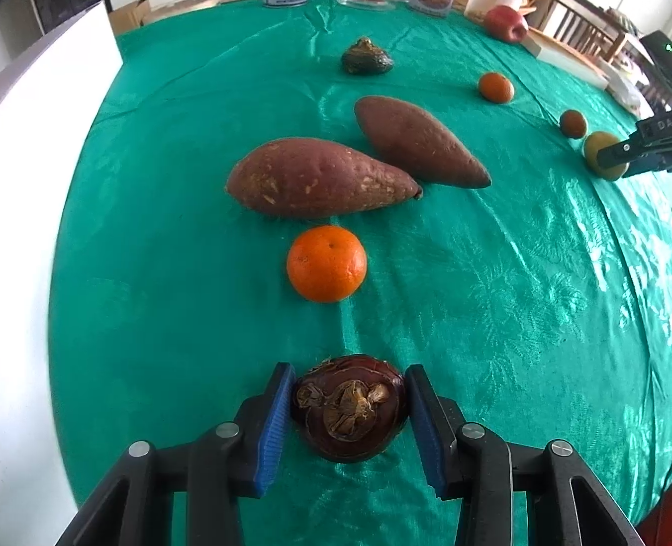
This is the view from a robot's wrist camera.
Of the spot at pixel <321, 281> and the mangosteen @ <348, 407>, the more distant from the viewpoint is the spot at pixel <321, 281>.
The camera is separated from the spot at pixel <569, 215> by 18 cm.
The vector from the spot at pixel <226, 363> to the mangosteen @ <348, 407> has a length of 6 cm.
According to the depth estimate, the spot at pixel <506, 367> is 13 cm from the camera.
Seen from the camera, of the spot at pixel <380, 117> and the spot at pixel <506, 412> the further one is the spot at pixel <380, 117>.
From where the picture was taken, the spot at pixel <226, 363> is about 12 cm away.
